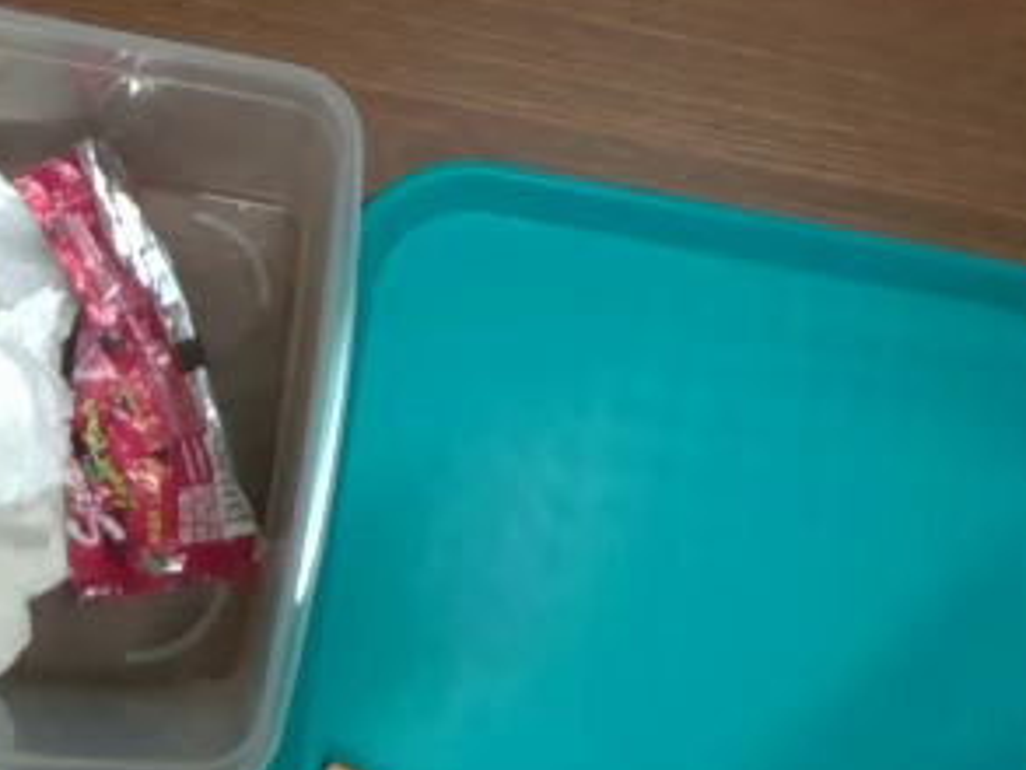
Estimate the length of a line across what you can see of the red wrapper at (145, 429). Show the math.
Physical size ≈ 13.2 cm
Opposite edges: (104, 156), (169, 585)
Size in the image = √((169 − 104)² + (585 − 156)²) = 434 px
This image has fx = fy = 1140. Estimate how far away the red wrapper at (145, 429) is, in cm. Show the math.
Depth = focal length × physical size / size in the image = 1140 × 13.2 / 434 = 34.7 cm
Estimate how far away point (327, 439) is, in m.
0.287
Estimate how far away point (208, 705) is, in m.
0.335
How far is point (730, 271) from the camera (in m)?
0.416
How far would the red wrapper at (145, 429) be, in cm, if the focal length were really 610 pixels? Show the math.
Depth = focal length × physical size / size in the image = 610 × 13.2 / 434 = 18.6 cm
